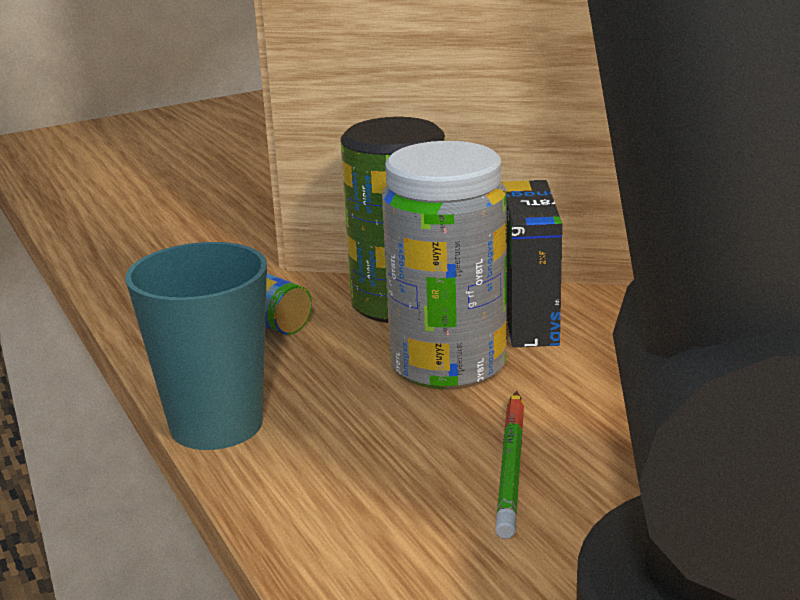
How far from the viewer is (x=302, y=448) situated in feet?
2.079

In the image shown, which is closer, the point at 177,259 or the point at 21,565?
the point at 177,259

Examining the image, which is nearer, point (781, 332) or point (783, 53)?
point (783, 53)

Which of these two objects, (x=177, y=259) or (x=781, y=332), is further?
(x=177, y=259)

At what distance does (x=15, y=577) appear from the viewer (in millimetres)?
1645

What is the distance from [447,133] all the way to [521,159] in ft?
0.171

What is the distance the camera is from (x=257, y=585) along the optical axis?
53.3 cm

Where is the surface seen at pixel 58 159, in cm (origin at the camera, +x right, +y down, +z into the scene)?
(-32.1, -13.2, 109.9)

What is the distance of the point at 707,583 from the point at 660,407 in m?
0.069

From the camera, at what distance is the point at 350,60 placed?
2.524 feet

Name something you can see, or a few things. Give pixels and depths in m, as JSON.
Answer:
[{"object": "pencil", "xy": [510, 468], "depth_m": 0.593}, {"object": "box", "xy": [533, 264], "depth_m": 0.702}]

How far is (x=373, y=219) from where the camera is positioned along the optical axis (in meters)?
0.731

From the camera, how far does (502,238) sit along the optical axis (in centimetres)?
65.8

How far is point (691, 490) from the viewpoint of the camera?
15.55 inches

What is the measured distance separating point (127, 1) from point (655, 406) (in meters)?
0.934

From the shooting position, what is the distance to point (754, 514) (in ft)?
1.303

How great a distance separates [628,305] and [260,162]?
64.6cm

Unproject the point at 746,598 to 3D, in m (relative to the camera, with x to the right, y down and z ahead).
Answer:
(0.122, 0.106, 0.413)
